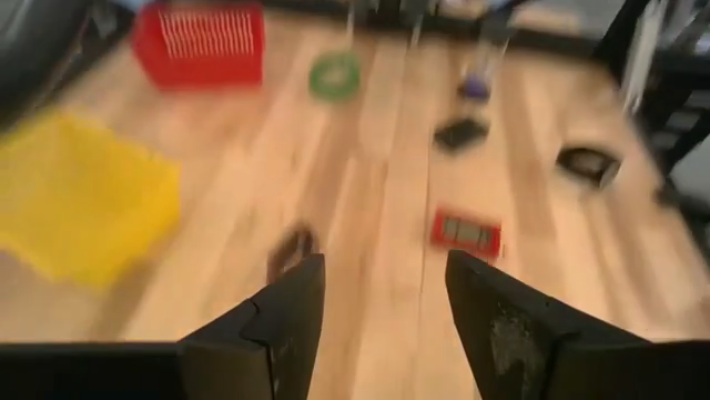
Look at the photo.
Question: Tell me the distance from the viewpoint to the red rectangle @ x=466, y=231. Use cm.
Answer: About 33.8 cm.

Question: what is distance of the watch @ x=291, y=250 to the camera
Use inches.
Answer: About 12.7 in.

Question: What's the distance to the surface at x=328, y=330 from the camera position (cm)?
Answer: About 28.2 cm.

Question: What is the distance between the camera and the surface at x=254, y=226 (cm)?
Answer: About 33.6 cm.

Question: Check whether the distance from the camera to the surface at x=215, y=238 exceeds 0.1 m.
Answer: Yes.

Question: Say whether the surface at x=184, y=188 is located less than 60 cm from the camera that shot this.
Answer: Yes.

